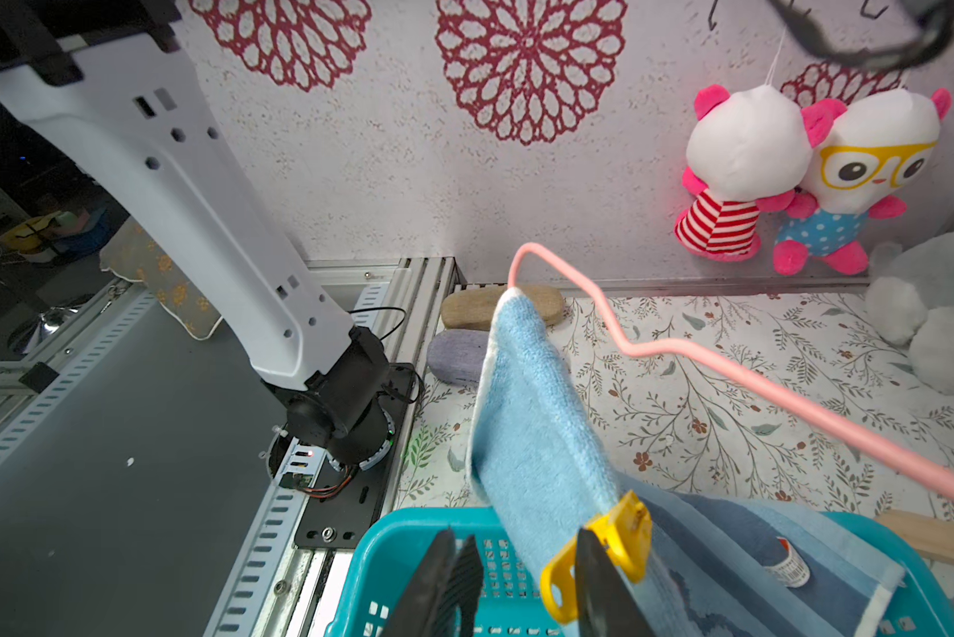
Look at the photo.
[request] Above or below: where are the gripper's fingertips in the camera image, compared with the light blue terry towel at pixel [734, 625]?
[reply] Above.
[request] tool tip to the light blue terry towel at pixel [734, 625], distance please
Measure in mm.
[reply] 207 mm.
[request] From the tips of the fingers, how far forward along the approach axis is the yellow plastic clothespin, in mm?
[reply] 8 mm.
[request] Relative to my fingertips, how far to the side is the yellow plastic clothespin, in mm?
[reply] 29 mm right.
